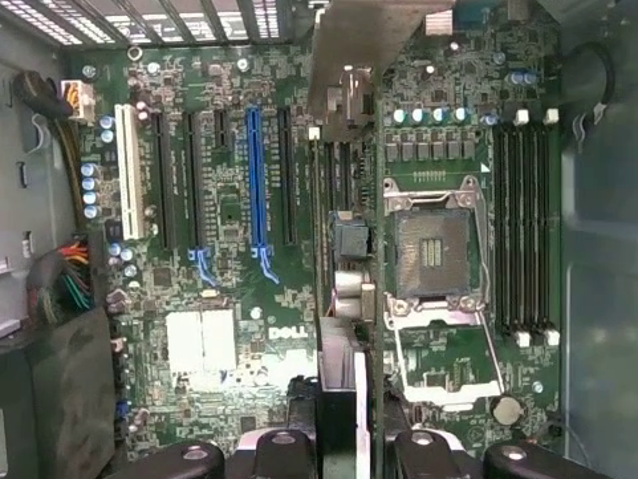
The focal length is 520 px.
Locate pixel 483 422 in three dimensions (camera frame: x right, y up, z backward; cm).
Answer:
(11.6, -12.9, -36.9)

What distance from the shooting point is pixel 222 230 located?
0.349m

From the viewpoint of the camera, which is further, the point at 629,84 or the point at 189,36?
the point at 189,36

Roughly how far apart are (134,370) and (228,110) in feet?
0.613

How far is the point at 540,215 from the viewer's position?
0.356 m

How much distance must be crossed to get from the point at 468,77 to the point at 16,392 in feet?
1.040

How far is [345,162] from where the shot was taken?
1.140ft

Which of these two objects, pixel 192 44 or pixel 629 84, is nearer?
pixel 629 84

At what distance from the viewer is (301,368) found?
360mm

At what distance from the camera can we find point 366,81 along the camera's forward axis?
0.428 feet

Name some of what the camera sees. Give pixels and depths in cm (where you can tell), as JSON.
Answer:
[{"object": "board", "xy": [212, 337], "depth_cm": 35.0}, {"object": "card", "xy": [366, 33]}]

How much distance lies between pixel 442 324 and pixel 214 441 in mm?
177

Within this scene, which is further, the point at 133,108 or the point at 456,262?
the point at 456,262

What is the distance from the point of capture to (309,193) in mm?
348

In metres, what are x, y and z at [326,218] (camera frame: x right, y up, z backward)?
(0.005, 0.014, -0.350)

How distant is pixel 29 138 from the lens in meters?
0.294

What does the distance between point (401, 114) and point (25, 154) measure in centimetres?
22.8

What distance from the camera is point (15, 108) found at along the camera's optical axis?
0.280 meters
